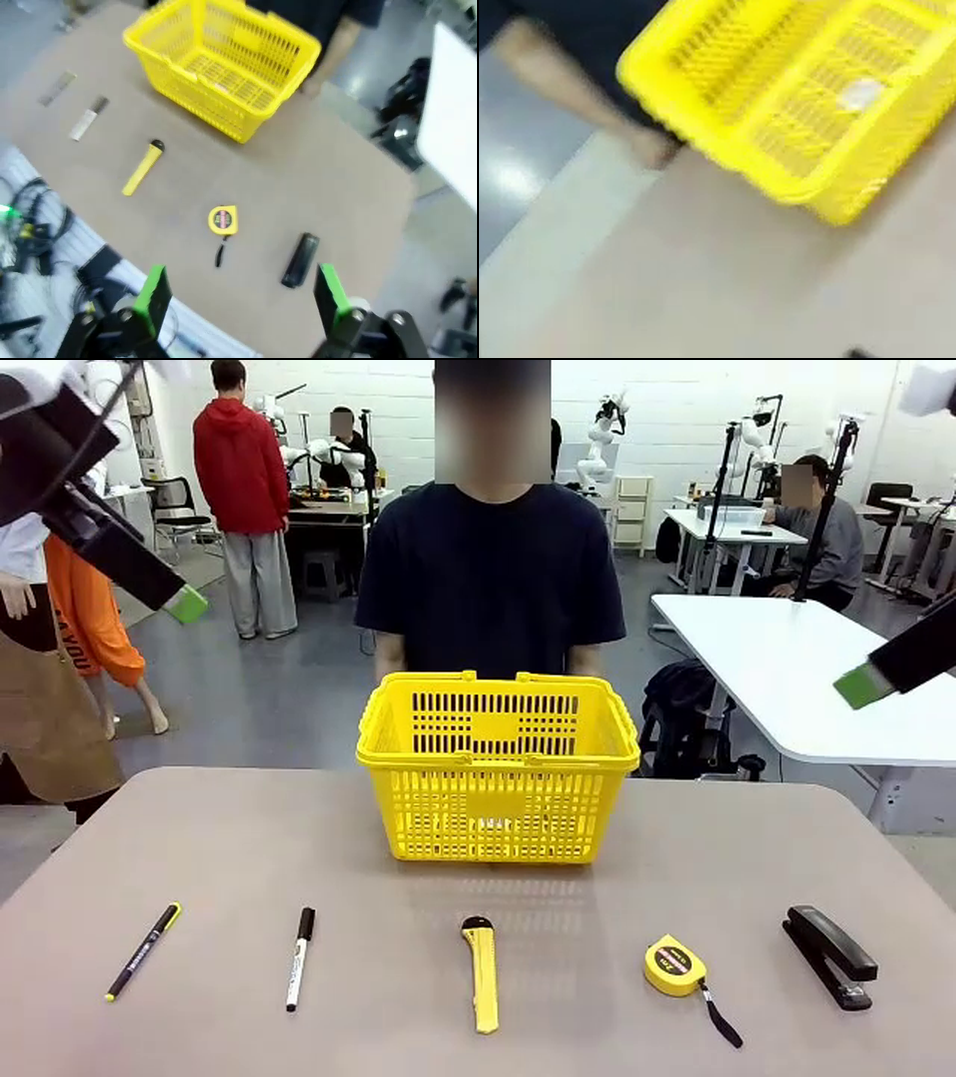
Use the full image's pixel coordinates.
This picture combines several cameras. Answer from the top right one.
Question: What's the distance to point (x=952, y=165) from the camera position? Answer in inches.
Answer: 23.7

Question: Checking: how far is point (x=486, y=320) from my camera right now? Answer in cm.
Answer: 189.3

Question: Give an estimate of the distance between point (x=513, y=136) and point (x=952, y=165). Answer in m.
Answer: 1.934

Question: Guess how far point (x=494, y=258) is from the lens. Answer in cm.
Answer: 199.0

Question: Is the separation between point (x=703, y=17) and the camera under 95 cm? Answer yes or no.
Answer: yes

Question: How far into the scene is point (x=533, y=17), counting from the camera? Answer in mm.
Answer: 738

